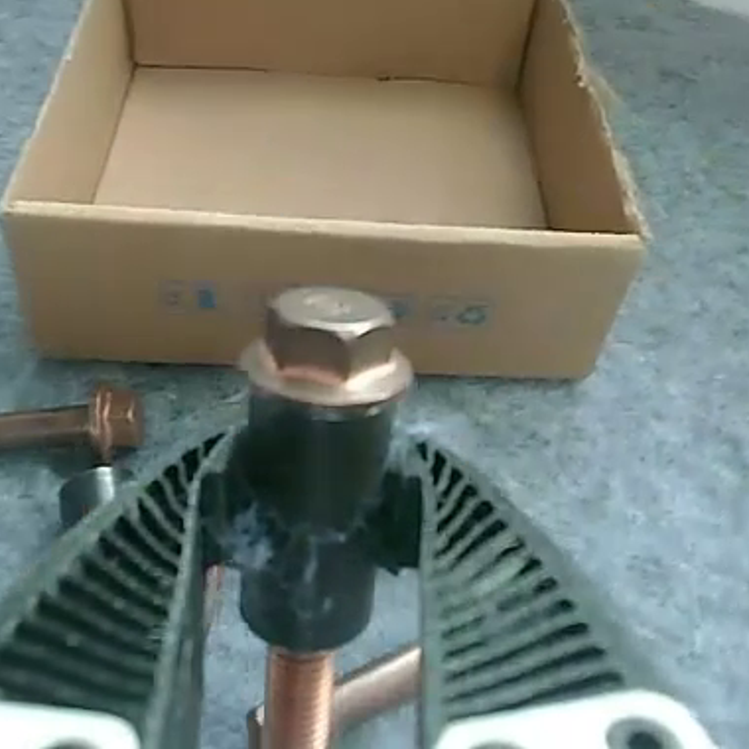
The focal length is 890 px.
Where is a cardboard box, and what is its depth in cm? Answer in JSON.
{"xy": [274, 113], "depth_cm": 32.9}
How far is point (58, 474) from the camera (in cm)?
22.2
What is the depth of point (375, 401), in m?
0.100
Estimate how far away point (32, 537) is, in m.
0.210
